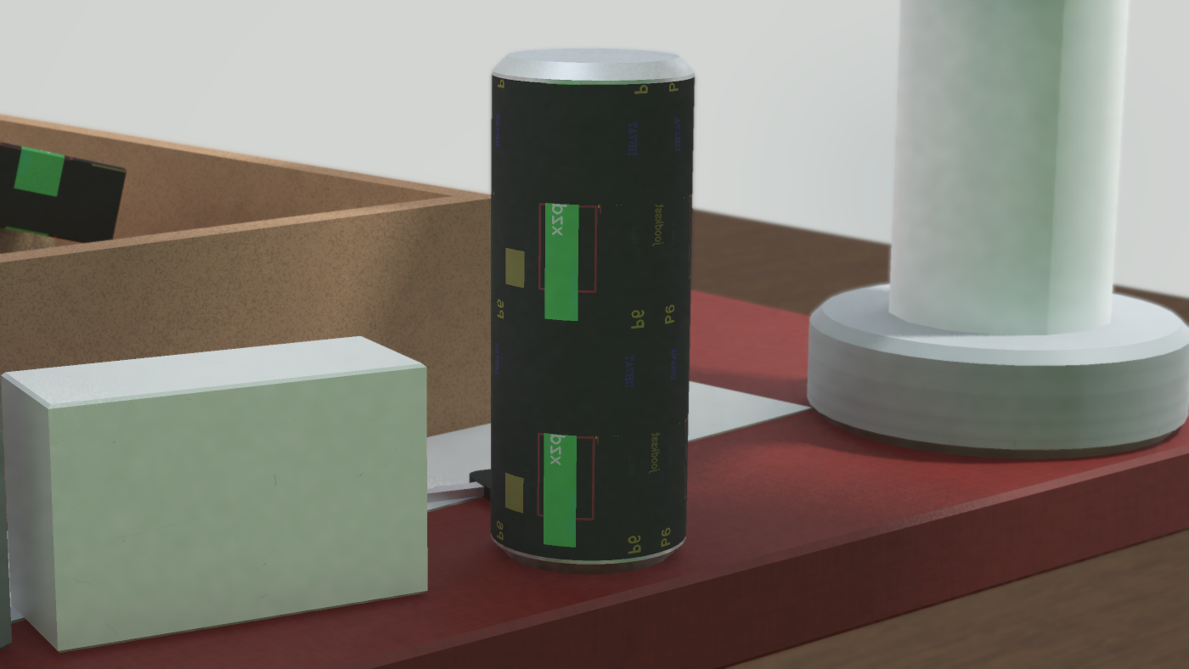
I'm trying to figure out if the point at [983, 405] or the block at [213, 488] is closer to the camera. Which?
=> the block at [213, 488]
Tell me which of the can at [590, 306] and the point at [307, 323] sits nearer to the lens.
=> the can at [590, 306]
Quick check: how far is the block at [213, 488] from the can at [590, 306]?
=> ~4.2 inches
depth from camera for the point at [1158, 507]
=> ~29.0 inches
